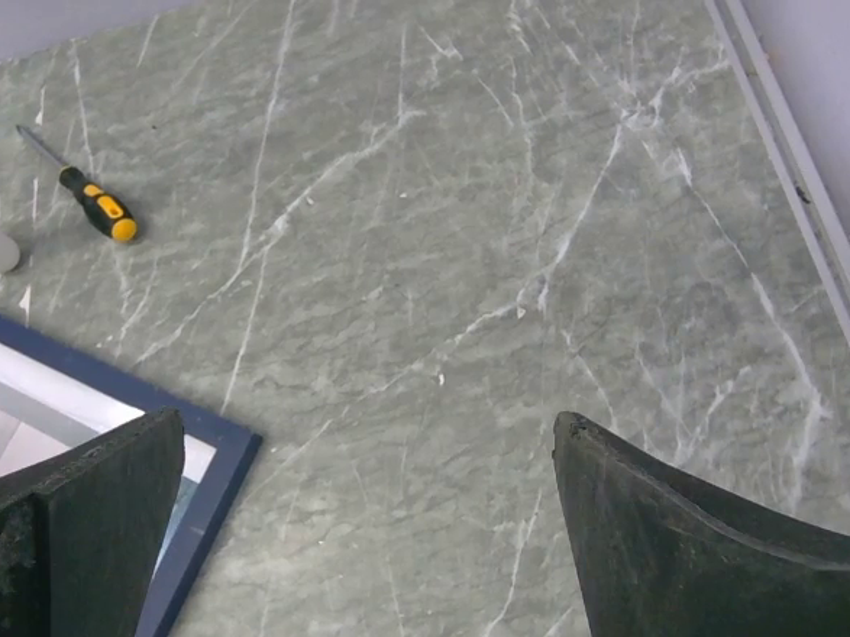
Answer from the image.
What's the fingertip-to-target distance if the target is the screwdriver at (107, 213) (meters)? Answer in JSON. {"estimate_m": 0.444}
